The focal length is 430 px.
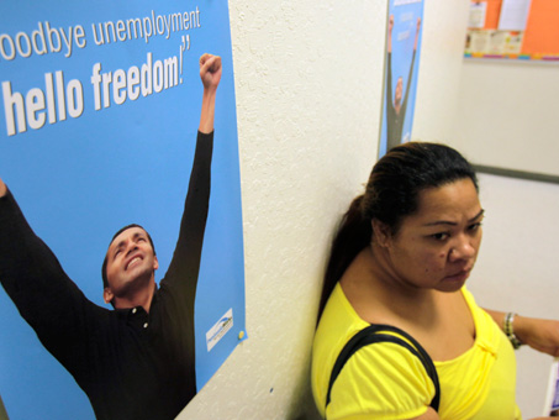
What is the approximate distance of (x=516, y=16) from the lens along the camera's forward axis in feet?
12.2

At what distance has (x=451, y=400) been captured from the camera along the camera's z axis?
3.38 feet

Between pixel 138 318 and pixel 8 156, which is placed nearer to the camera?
pixel 8 156

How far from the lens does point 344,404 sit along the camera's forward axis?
0.93 metres

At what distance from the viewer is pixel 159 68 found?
0.47 meters

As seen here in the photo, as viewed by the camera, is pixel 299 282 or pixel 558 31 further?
pixel 558 31

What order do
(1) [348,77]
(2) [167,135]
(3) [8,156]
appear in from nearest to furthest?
(3) [8,156], (2) [167,135], (1) [348,77]

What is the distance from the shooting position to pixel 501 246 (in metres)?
2.98

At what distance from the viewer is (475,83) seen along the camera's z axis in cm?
406

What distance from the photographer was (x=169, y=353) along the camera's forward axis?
1.93 ft

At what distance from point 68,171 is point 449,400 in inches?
39.3

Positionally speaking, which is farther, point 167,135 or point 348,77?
point 348,77

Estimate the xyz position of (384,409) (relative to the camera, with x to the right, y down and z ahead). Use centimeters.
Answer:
(22, 41, 90)

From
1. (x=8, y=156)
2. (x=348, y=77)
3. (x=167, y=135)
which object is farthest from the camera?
(x=348, y=77)

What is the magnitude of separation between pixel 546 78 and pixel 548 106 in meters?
0.24

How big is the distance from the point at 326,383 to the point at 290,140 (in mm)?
583

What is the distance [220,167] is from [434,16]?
5.00 ft

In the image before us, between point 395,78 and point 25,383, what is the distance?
1269mm

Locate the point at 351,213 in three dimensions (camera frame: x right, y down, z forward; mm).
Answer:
(192, 8, 1166)

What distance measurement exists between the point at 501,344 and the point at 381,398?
1.76 ft

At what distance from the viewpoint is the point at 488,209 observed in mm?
3534

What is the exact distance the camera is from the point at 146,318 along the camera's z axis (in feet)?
1.75

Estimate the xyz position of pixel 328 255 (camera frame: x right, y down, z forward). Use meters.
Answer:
(0.13, 0.12, 1.15)
